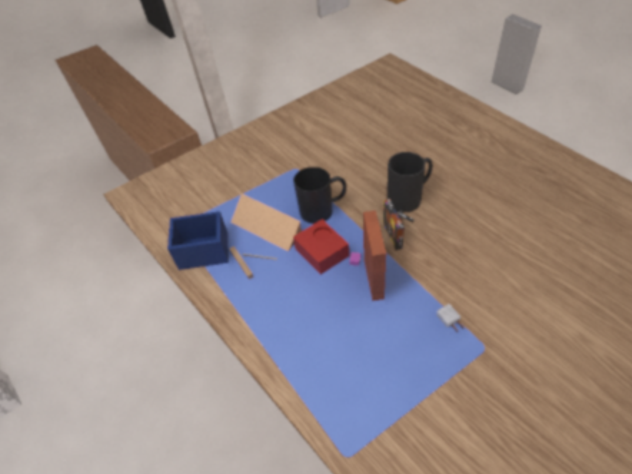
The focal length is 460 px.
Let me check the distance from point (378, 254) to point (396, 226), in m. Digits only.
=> 0.149
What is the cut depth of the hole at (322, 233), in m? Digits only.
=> 0.007
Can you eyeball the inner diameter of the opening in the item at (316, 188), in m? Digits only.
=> 0.070
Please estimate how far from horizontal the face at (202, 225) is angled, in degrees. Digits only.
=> 90
